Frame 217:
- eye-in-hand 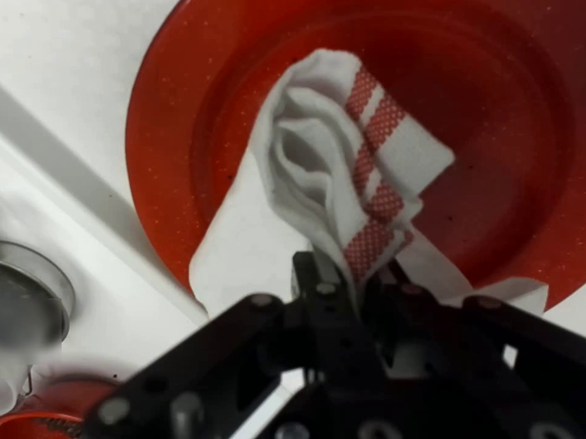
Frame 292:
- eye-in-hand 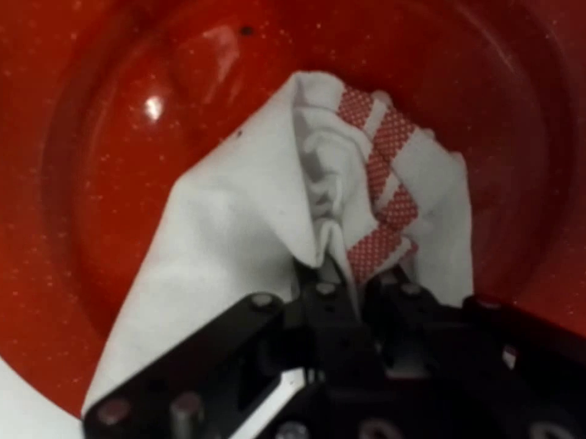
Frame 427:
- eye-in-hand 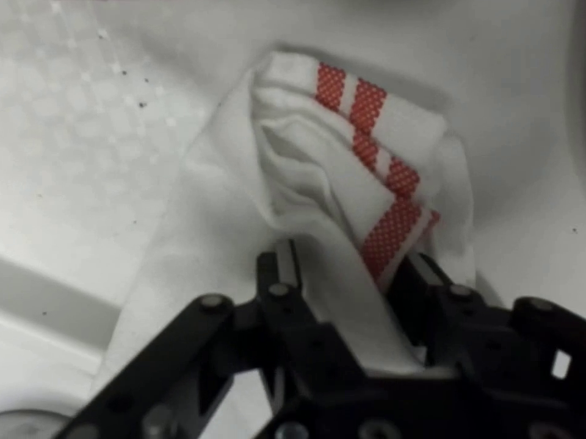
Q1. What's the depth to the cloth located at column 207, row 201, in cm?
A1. approx. 16.1 cm

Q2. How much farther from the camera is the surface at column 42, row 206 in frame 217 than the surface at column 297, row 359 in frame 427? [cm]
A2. 19.1 cm

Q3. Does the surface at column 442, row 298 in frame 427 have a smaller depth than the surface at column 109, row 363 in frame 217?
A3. yes

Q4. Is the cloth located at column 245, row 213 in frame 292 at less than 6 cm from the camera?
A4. no

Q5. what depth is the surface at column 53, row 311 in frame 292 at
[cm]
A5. approx. 18.3 cm

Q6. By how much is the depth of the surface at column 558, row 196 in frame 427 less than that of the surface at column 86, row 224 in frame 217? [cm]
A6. 6.5 cm

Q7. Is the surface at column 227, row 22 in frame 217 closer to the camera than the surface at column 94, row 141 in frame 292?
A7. no

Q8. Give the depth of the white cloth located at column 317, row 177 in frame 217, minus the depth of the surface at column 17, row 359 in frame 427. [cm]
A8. -5.6 cm

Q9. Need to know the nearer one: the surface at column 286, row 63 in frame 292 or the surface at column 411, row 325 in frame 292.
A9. the surface at column 411, row 325 in frame 292

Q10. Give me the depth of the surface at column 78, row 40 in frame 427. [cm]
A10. approx. 15.3 cm

